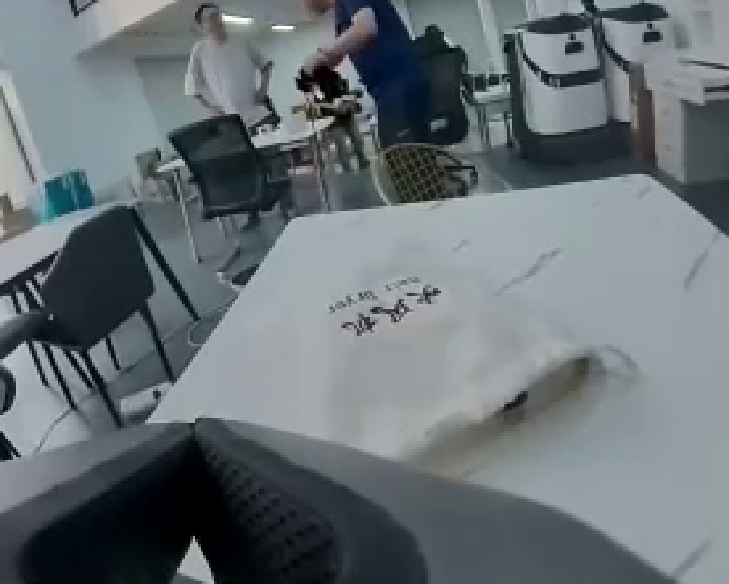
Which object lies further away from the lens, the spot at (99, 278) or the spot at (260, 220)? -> The spot at (260, 220).
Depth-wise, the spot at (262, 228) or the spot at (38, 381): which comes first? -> The spot at (38, 381).
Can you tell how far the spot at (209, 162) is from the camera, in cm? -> 213 centimeters.
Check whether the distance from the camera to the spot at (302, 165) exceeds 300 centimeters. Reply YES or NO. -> YES.
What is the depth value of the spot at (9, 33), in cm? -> 267 centimeters.
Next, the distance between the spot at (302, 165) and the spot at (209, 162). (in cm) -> 218 centimeters.
